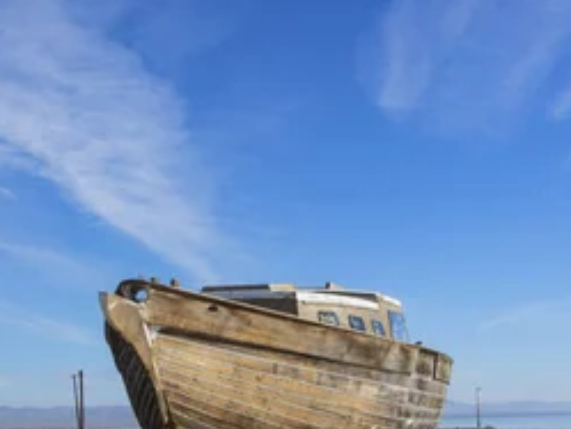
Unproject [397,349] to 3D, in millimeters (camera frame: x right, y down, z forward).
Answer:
(1351, 1662, 12162)

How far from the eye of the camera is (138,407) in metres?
10.2

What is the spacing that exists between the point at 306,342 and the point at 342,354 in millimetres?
638

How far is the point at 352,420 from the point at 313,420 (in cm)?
74

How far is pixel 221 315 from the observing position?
390 inches

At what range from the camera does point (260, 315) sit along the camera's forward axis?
33.5 feet

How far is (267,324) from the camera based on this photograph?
404 inches

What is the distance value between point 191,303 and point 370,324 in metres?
4.19

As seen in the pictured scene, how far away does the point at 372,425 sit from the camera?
11652mm

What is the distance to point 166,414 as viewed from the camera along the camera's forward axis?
9.53 metres

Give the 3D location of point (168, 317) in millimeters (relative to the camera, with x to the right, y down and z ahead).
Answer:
(-1143, 1016, 9555)

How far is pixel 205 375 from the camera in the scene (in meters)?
9.73

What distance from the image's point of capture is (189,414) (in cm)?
965

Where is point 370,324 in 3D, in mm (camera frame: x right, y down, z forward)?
(1116, 1485, 13314)

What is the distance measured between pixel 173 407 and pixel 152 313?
96cm

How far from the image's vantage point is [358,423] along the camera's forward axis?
11320 millimetres

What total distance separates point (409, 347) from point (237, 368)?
3.26m
